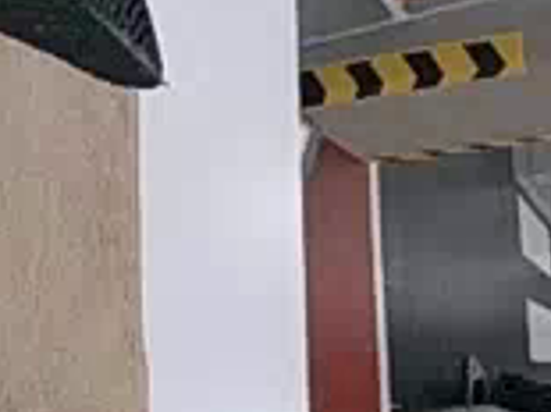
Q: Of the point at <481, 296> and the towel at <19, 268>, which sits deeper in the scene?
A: The point at <481, 296>.
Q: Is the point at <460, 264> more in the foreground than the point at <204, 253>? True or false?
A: False.
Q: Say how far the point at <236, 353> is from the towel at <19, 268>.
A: Around 22 cm.
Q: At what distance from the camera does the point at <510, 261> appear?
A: Around 604 cm.
